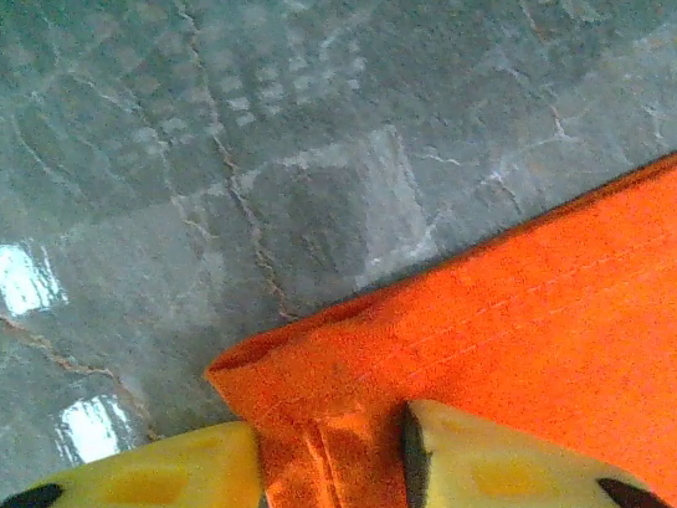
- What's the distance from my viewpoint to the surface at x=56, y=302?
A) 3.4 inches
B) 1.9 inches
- A
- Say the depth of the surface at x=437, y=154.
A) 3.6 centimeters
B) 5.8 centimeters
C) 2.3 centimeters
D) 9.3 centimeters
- D
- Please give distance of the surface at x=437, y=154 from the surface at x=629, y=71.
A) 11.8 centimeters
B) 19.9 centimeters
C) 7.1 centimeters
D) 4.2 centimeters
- D
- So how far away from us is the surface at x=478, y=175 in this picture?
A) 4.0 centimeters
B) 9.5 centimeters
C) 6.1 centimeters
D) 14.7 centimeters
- B
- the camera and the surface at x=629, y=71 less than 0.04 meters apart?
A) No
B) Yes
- A
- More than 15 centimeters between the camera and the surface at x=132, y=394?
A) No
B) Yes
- A
